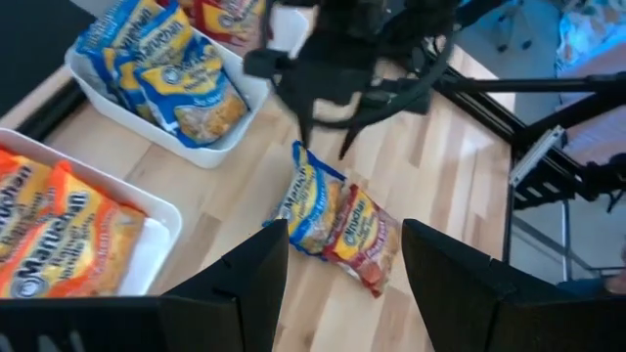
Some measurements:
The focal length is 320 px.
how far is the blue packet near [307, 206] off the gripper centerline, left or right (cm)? 2.3 cm to the left.
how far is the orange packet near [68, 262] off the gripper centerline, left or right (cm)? 22.3 cm to the left.
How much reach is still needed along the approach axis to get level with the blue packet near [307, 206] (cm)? 29.0 cm.
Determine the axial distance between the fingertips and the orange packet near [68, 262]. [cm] 13.2 cm.
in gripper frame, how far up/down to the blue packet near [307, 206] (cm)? 12.4 cm down.
